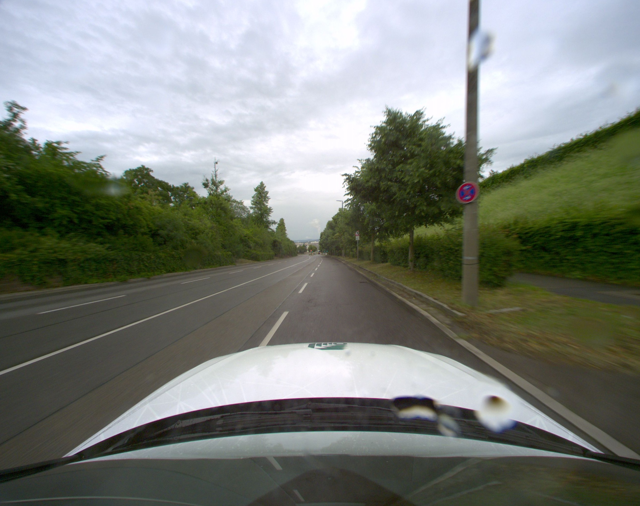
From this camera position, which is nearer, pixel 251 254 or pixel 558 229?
pixel 558 229

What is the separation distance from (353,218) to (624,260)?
1452 centimetres

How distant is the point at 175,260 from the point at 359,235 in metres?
17.5

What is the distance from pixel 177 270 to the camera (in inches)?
707

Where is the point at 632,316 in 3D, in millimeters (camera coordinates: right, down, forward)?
(4720, 975, 3664)

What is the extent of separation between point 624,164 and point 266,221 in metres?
51.6

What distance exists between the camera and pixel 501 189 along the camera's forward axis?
2266cm

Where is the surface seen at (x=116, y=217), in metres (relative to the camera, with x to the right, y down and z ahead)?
(-12.05, -1.95, 13.86)

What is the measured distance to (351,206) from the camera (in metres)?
19.5

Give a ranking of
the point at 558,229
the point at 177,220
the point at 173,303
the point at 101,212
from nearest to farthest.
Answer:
the point at 173,303, the point at 558,229, the point at 101,212, the point at 177,220

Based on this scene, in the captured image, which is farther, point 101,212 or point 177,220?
point 177,220

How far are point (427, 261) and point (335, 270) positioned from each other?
30.7ft

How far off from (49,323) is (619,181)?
20204 mm

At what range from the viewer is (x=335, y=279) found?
13.1m

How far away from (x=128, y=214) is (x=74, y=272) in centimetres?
549

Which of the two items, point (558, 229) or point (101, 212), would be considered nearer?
point (558, 229)

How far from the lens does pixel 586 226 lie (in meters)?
7.12

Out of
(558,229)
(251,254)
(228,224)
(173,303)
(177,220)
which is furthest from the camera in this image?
(251,254)

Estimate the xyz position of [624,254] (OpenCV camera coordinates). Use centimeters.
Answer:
(780, 7, 623)

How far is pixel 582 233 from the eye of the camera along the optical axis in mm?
7248

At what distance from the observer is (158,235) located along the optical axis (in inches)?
702

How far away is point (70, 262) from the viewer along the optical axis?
1077 cm

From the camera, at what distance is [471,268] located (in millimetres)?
6319
